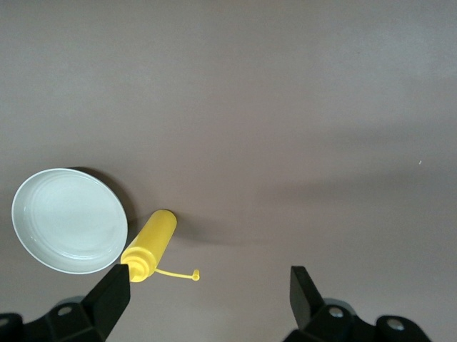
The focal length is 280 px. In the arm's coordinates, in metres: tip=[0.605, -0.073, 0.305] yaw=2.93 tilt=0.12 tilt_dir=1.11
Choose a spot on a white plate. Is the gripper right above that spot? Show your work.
White plate: pixel (70, 220)
Spot straight below the gripper: (227, 166)
Offset right in the image ≈ -0.281 m
Offset up in the image ≈ -0.096 m
Image right, in the arm's axes = (cos(yaw), sin(yaw)) = (cos(2.93), sin(2.93)) = (-0.978, 0.210)
Image up, in the arm's axes = (-sin(yaw), cos(yaw)) = (-0.210, -0.978)
Move = offset right × image right + offset up × image up = -0.281 × (-0.978, 0.210) + (-0.096) × (-0.210, -0.978) = (0.295, 0.035) m
Target = tip + move = (0.605, -0.073) + (0.295, 0.035) = (0.900, -0.038) m
Length of the move = √(0.295² + 0.035²) = 0.297 m
Lined up (within 0.02 m)? 0.297 ≥ 0.02, so no
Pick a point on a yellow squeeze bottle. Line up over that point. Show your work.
Yellow squeeze bottle: pixel (143, 253)
Spot straight below the gripper: (227, 166)
Offset right in the image ≈ -0.105 m
Offset up in the image ≈ -0.086 m
Image right, in the arm's axes = (cos(yaw), sin(yaw)) = (cos(2.93), sin(2.93)) = (-0.978, 0.210)
Image up, in the arm's axes = (-sin(yaw), cos(yaw)) = (-0.210, -0.978)
Move = offset right × image right + offset up × image up = -0.105 × (-0.978, 0.210) + (-0.086) × (-0.210, -0.978) = (0.121, 0.062) m
Target = tip + move = (0.605, -0.073) + (0.121, 0.062) = (0.726, -0.011) m
Length of the move = √(0.121² + 0.062²) = 0.136 m
Lined up before the move (within 0.02 m)? 0.136 ≥ 0.02, so no
